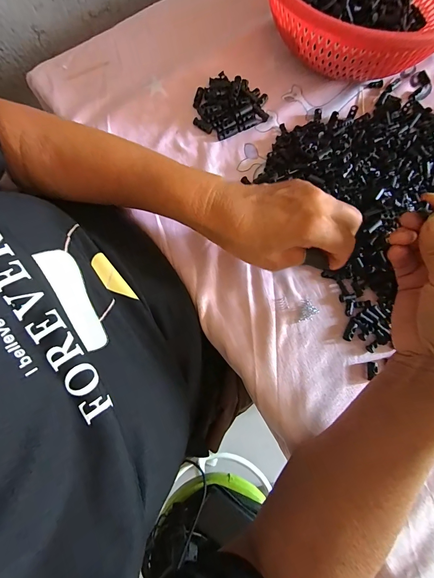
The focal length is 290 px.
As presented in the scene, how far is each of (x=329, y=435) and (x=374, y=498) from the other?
5.2 centimetres

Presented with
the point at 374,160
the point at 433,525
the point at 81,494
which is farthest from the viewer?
the point at 374,160

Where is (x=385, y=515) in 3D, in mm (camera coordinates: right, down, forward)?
(119, 160, 208)

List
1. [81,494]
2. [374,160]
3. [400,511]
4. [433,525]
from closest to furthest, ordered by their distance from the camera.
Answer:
[81,494], [400,511], [433,525], [374,160]

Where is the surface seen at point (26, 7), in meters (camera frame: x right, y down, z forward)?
(-0.342, -0.508, 0.530)

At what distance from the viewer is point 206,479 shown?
58.0 centimetres

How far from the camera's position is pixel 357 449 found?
230mm

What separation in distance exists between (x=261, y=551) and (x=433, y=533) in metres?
0.154

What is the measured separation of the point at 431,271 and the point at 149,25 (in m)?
0.463

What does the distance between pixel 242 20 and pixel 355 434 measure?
1.656 feet

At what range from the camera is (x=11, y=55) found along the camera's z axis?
0.572 meters

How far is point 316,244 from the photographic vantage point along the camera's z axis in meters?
0.236

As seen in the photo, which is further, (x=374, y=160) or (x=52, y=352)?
(x=374, y=160)

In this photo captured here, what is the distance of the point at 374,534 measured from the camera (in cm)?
20.8

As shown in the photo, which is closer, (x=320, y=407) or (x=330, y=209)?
(x=330, y=209)

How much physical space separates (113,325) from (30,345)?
5.7cm

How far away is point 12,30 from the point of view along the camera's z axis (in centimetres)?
54.3

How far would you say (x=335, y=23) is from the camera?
284 mm

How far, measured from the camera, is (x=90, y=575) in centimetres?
15.0

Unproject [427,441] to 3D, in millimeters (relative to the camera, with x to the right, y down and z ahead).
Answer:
(146, 106, 204)

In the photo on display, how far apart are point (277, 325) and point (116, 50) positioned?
0.416m

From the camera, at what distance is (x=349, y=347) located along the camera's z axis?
0.299m

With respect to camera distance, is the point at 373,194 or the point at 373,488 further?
the point at 373,194
